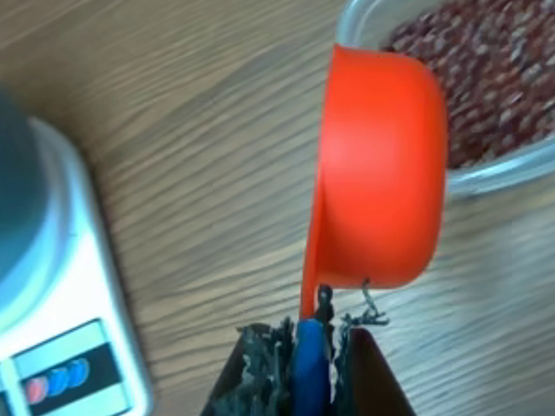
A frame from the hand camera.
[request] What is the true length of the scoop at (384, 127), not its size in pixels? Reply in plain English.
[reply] It comes to about 2.1 inches.
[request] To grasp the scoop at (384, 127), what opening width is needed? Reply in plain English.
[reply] Looks like 1.1 inches.
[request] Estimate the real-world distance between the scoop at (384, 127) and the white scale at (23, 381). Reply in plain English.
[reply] Estimated: 13.0 inches.
